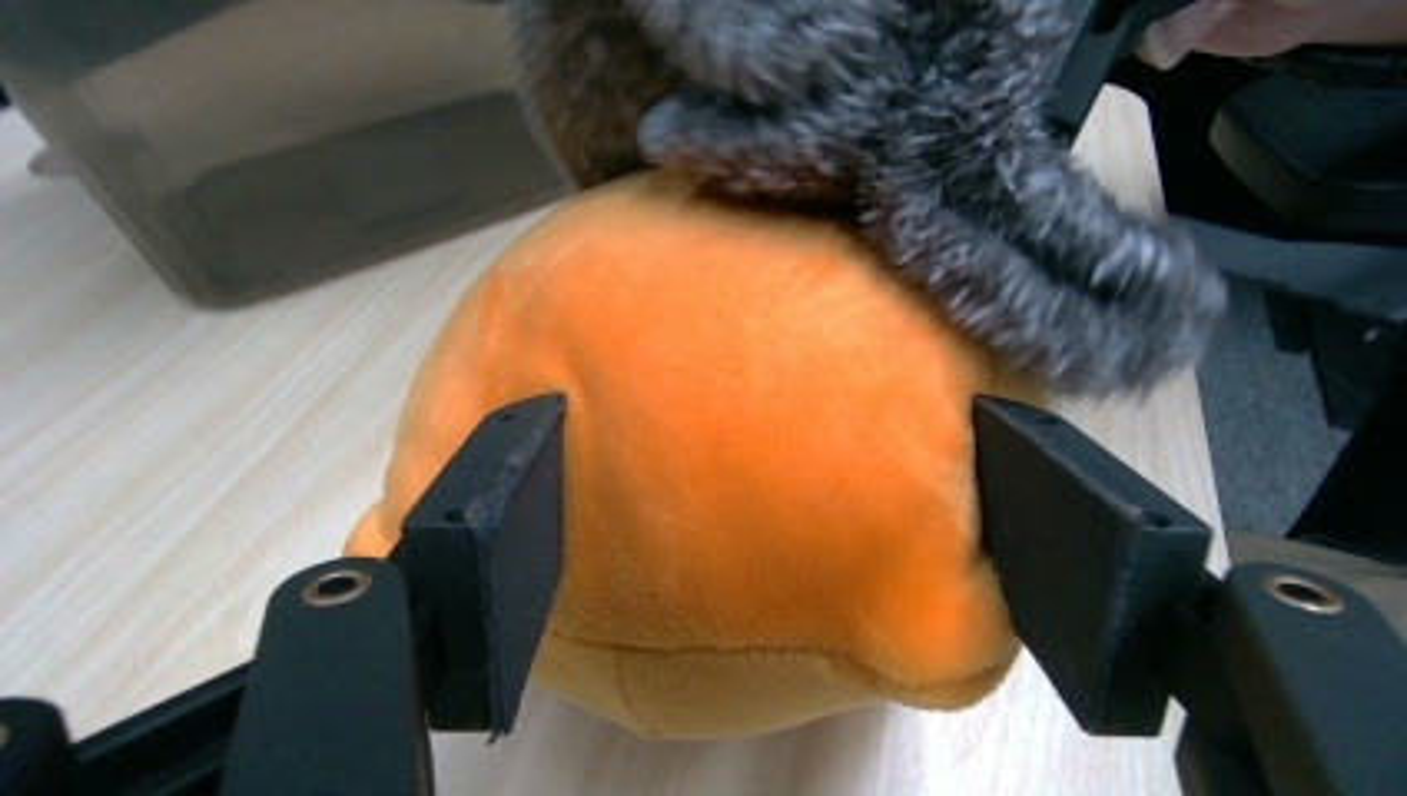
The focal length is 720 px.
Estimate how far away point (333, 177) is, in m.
0.263
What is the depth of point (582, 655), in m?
0.098
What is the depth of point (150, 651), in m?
0.186
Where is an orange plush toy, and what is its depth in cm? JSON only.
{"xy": [778, 595], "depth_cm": 8.9}
